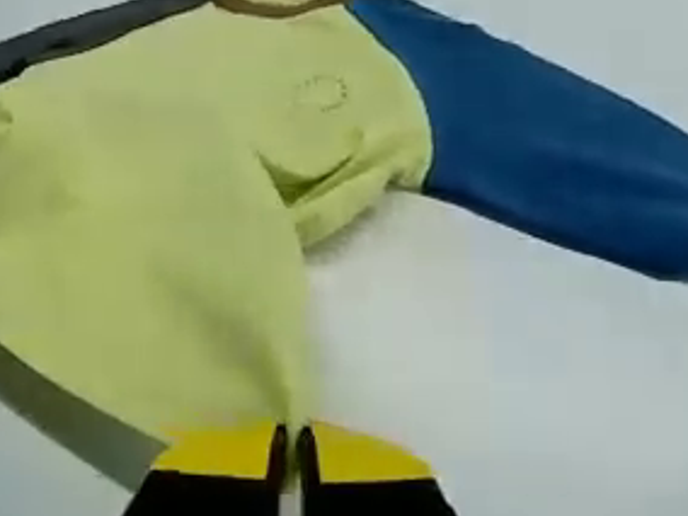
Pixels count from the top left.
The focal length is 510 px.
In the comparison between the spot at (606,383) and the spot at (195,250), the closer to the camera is the spot at (195,250).
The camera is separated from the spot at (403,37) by 0.328 m.
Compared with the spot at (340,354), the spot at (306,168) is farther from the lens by 0.051 m.
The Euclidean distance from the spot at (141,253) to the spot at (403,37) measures 0.250 m.
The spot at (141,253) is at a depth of 0.160 m.
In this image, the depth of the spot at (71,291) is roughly 0.158 m.
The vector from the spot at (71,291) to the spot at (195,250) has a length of 0.048 m.
